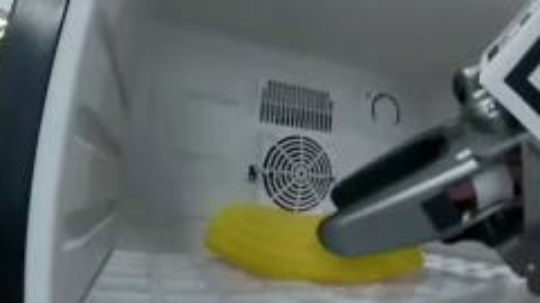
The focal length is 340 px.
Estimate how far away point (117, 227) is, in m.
0.285
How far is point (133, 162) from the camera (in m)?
0.303
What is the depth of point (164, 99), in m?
0.324
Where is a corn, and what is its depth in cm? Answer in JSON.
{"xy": [285, 245], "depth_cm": 22.8}
